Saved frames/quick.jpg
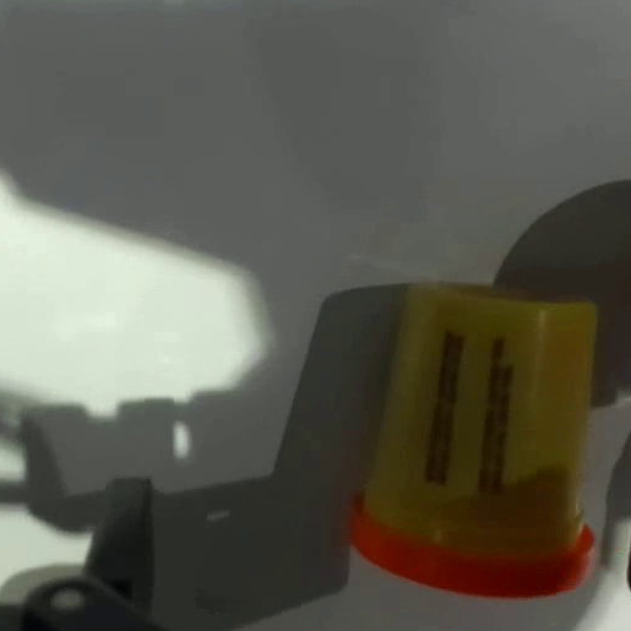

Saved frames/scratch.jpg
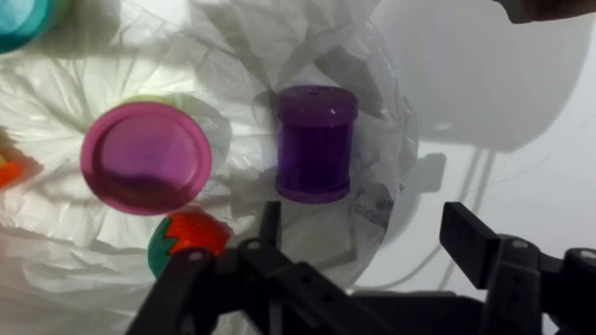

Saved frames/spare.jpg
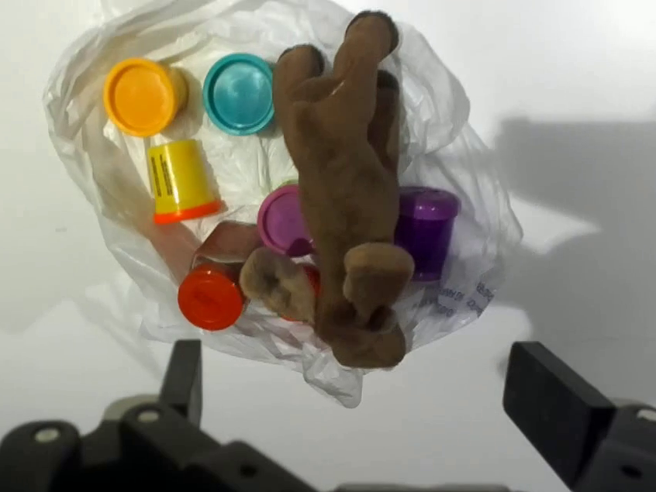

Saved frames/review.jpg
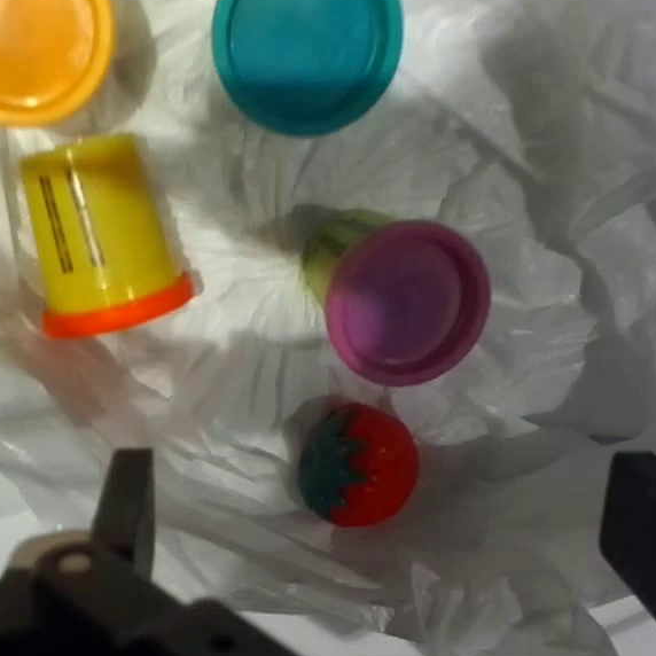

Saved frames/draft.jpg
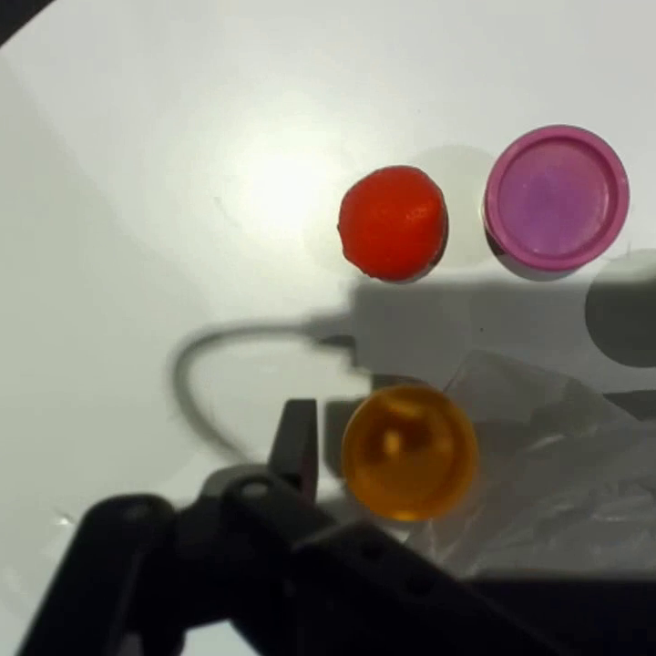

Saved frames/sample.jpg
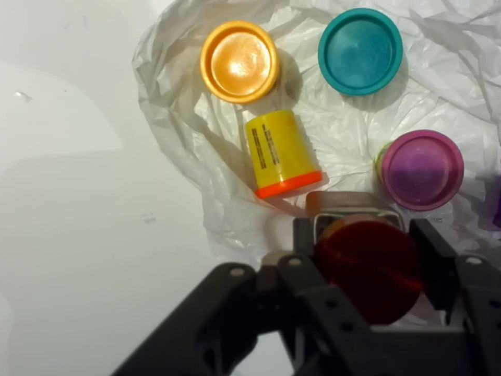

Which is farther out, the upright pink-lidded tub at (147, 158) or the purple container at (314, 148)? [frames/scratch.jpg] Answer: The purple container, by depth.
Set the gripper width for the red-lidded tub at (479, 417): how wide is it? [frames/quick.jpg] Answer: 3.9 cm
